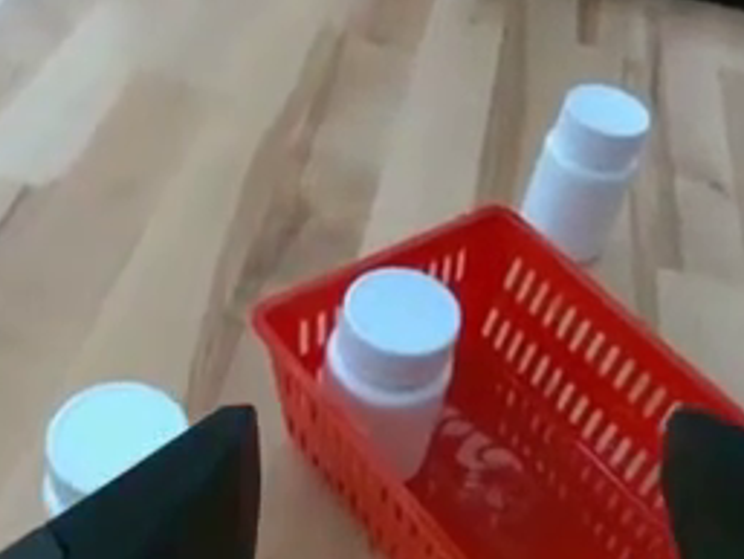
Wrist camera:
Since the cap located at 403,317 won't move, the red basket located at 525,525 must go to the left in the image to meet it.
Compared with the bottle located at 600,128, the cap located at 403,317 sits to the left in the photo.
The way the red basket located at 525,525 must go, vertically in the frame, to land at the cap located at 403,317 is up.
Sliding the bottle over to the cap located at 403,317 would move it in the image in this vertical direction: down.
